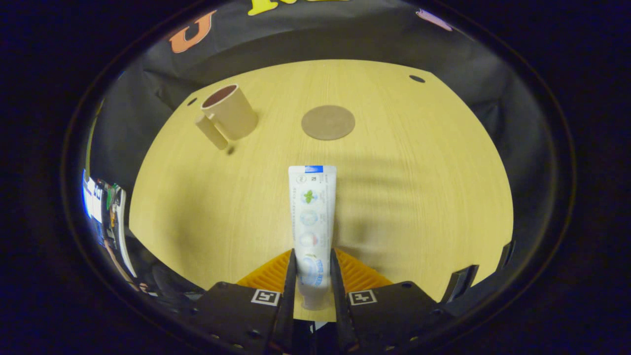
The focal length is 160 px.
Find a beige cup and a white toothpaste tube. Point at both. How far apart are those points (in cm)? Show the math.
Beige cup: pixel (228, 116), depth ~ 20.5 cm
White toothpaste tube: pixel (312, 178), depth ~ 11.5 cm
Difference in the image plane ~ 18.0 cm
Depth difference = 20.5 - 11.5 = 9.0 cm
Total distance = sqrt(difference in the image plane**2 + depth difference**2) = sqrt(18.0**2 + 9.0**2) = 20.1 cm
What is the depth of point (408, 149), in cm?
21.3
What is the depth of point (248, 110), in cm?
23.1
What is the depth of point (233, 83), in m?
0.42
